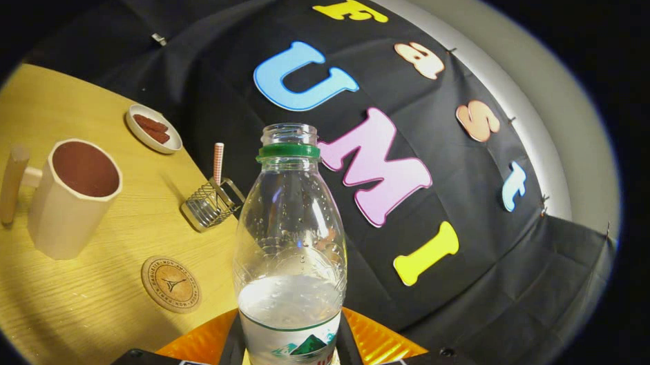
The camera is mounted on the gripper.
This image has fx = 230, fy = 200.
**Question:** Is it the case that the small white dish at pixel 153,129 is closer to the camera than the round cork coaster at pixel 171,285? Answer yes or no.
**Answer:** no

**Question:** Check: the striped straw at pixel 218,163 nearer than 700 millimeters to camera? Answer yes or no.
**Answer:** yes

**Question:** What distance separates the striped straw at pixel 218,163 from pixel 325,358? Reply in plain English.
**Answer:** Somewhere around 361 millimeters.

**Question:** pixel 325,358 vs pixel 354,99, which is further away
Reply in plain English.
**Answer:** Pixel 354,99, by depth.

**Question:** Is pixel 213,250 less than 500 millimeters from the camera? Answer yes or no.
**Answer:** yes

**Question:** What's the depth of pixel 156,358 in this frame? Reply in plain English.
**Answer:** It's roughly 42 millimeters from the lens.

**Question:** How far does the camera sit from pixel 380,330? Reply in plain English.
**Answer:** 94 millimeters from the camera.

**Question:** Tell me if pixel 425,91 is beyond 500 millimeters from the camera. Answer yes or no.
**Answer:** yes

